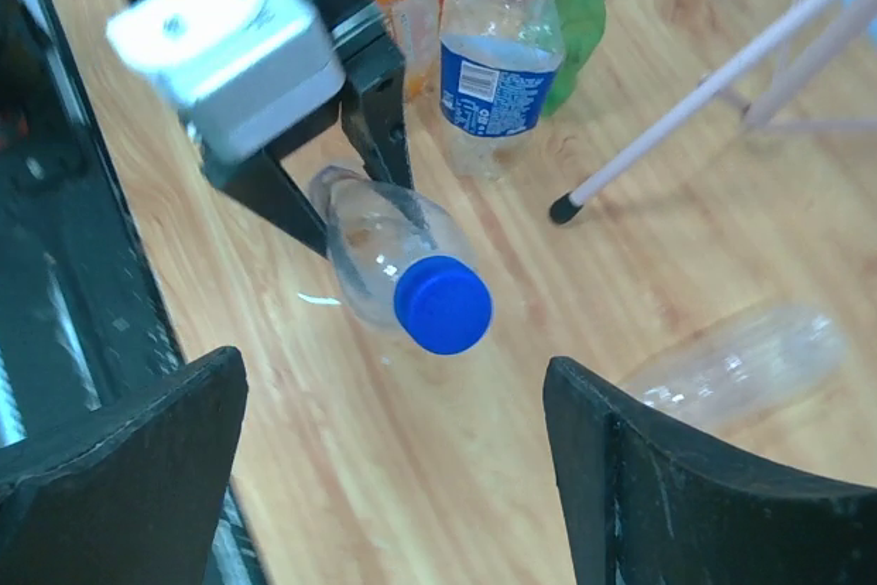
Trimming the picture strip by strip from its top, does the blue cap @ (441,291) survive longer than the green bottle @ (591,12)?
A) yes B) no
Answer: A) yes
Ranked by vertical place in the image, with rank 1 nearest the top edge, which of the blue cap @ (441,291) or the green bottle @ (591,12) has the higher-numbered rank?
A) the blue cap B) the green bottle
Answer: A) the blue cap
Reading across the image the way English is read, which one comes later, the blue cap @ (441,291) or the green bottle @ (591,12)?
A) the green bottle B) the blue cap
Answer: A) the green bottle
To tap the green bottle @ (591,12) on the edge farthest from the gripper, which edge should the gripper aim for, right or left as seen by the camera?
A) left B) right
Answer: B) right
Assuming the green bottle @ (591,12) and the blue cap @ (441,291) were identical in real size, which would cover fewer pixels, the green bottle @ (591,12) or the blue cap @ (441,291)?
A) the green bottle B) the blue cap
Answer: A) the green bottle
